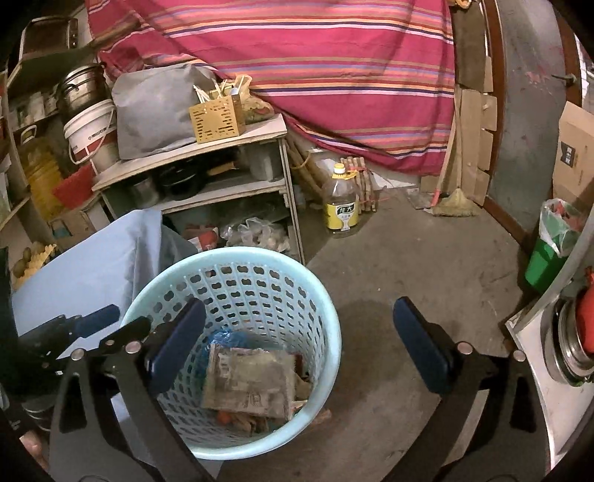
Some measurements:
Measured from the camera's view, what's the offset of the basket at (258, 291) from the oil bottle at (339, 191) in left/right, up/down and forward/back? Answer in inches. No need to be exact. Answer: left: 9, then down: 11, then back: 25
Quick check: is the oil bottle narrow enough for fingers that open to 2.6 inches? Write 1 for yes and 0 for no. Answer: 0
